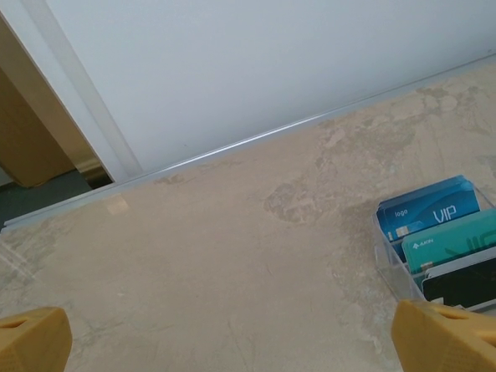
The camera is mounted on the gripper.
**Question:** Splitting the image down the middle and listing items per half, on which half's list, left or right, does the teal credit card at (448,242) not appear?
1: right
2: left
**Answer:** 2

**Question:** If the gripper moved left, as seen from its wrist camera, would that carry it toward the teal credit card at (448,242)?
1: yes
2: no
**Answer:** 2

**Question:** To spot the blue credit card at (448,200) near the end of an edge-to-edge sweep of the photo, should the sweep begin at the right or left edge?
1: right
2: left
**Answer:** 2

